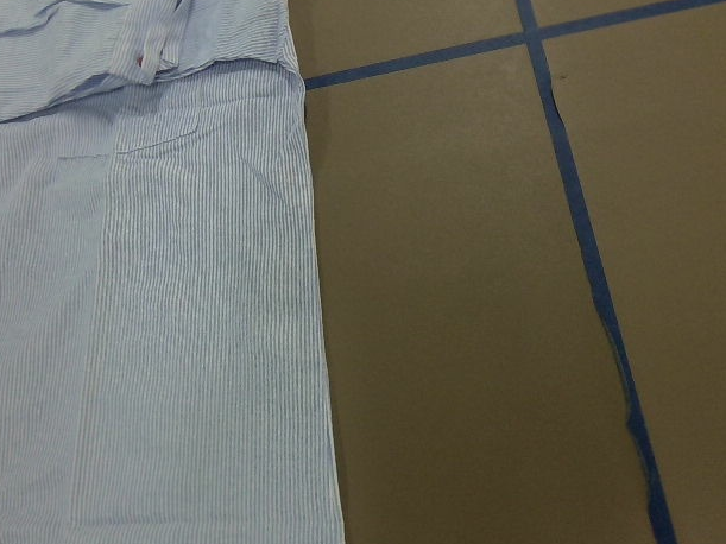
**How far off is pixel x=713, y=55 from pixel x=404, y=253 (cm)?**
About 23.2cm.

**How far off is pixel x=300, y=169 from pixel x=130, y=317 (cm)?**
About 14.7cm.

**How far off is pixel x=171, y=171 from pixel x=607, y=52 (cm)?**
About 30.3cm.

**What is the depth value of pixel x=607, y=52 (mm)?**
About 354mm.

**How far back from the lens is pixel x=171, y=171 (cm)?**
About 38.4cm.

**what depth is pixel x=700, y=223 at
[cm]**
About 31.0cm.

